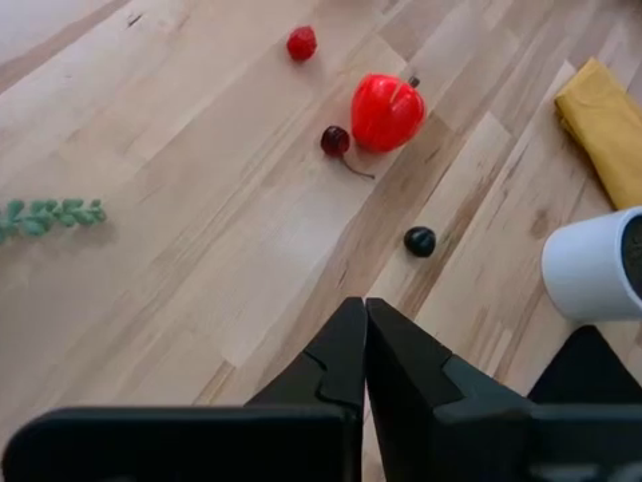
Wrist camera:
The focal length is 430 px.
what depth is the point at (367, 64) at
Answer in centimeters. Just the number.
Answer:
37.5
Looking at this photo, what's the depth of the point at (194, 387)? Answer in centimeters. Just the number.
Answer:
27.4
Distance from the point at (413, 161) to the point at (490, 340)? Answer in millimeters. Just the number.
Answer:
166
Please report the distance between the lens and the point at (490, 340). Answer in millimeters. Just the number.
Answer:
363
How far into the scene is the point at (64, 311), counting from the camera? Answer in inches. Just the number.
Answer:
10.1
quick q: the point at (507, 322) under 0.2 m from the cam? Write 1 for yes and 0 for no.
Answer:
0
